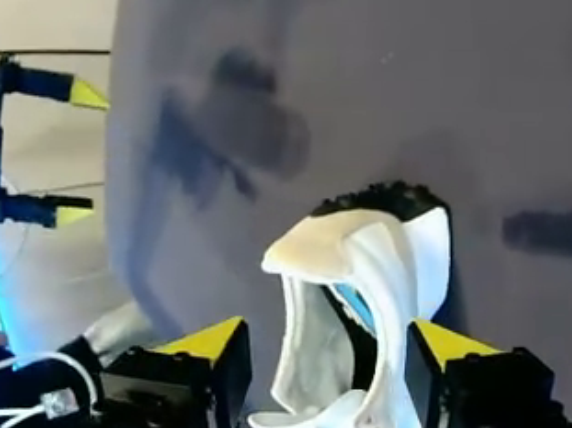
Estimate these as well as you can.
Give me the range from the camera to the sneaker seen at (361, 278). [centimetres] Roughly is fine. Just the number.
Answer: 21
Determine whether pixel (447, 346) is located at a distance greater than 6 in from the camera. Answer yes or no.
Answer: No
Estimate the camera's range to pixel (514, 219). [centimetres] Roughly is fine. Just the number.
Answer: 22
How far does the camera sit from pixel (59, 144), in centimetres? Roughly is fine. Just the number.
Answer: 150
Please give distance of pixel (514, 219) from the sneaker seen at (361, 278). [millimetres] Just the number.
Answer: 111
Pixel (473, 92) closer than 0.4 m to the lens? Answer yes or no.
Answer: Yes
